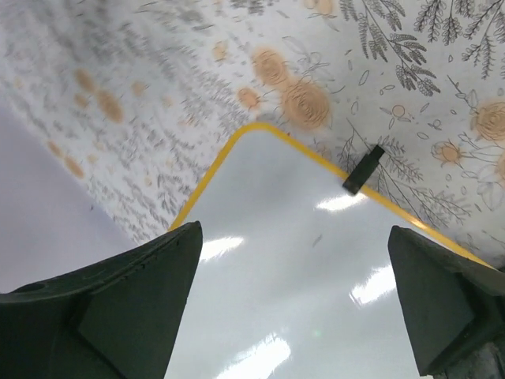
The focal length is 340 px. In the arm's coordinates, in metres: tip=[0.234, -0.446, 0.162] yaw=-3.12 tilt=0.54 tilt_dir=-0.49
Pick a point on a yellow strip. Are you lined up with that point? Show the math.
Yellow strip: at (256, 125)
Spot straight below the gripper: (386, 117)
Offset right in the picture ≈ -0.093 m
Offset up in the picture ≈ -0.012 m
Picture right, in the arm's axes = (cos(yaw), sin(yaw)) = (cos(-3.12), sin(-3.12)) = (-1.000, -0.022)
Picture up, in the arm's axes = (-sin(yaw), cos(yaw)) = (0.022, -1.000)
Move = offset right × picture right + offset up × picture up = -0.093 × (-1.000, -0.022) + (-0.012) × (0.022, -1.000) = (0.093, 0.014) m
New position = tip + move = (0.234, -0.446) + (0.093, 0.014) = (0.327, -0.432) m
Distance to move = √(0.093² + 0.014²) = 0.094 m
Lined up (within 0.02 m)? 0.094 ≥ 0.02, so no
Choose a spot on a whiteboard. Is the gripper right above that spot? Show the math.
Whiteboard: at (293, 311)
Spot straight below the gripper: (386, 117)
Offset right in the picture ≈ -0.025 m
Offset up in the picture ≈ -0.126 m
Picture right, in the arm's axes = (cos(yaw), sin(yaw)) = (cos(-3.12), sin(-3.12)) = (-1.000, -0.022)
Picture up, in the arm's axes = (-sin(yaw), cos(yaw)) = (0.022, -1.000)
Move = offset right × picture right + offset up × picture up = -0.025 × (-1.000, -0.022) + (-0.126) × (0.022, -1.000) = (0.022, 0.127) m
New position = tip + move = (0.234, -0.446) + (0.022, 0.127) = (0.256, -0.319) m
Distance to move = √(0.022² + 0.127²) = 0.129 m
Lined up (within 0.02 m)? 0.129 ≥ 0.02, so no
